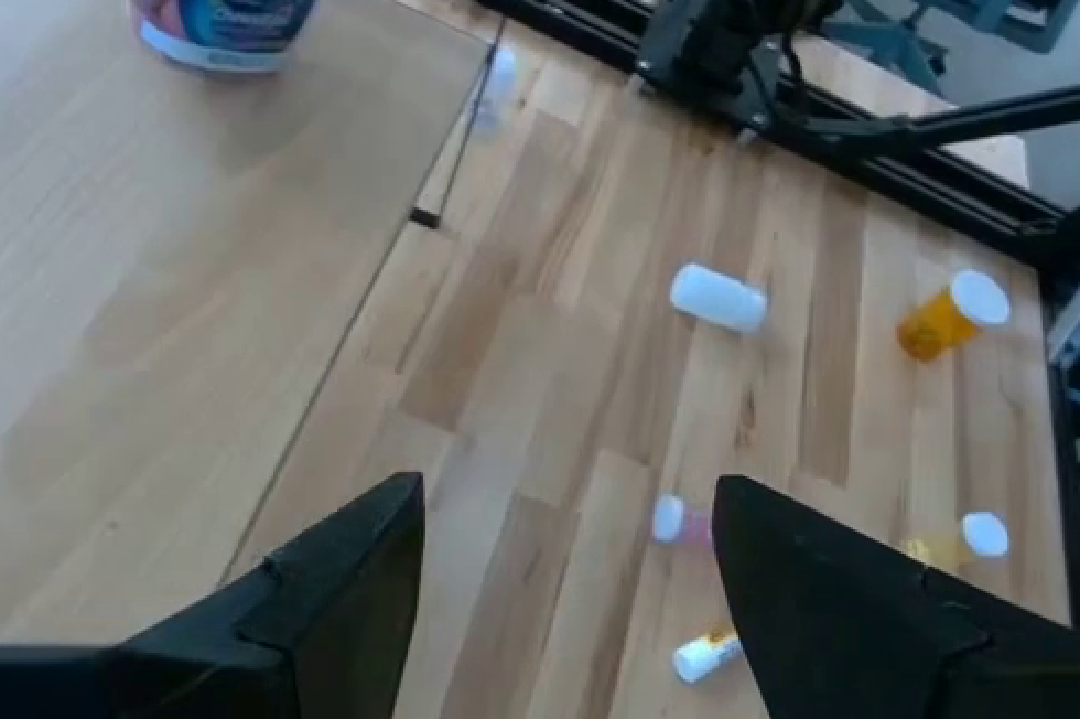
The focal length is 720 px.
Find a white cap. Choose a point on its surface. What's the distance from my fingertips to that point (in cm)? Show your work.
Where the fingertips would meet: pixel (584, 510), depth ≈ 11.0 cm
White cap: pixel (981, 301), depth ≈ 51.3 cm
Forward = object depth - fingertip depth = 51.3 - 11.0 = 40.3 cm
Right of the fingertips ≈ 32.6 cm
Down from the fingertips ≈ -8.0 cm
Distance = √(forward² + right² + down²) = √(40.3² + 32.6² + (-8.0)²) = 52.4 cm
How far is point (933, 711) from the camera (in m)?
0.060
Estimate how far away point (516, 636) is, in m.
0.387
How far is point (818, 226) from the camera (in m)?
0.598
